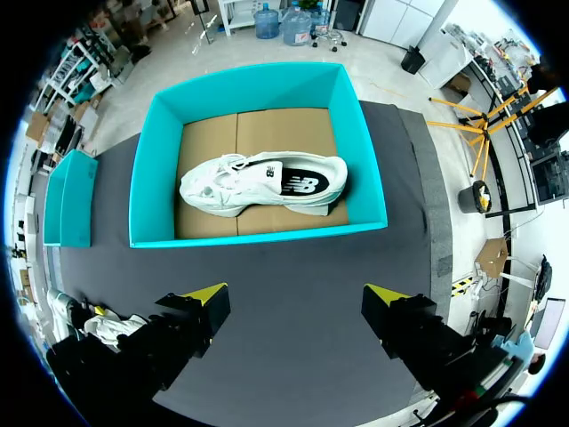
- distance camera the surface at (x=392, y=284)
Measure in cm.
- Somewhere near 34.7 centimetres.
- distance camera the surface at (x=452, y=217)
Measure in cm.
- Somewhere near 117.6 centimetres.
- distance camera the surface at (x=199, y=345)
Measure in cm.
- Somewhere near 6.1 centimetres.
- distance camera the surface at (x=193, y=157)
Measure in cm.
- Somewhere near 35.1 centimetres.
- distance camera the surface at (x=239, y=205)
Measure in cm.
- Somewhere near 28.6 centimetres.
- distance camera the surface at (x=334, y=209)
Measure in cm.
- Somewhere near 35.3 centimetres.
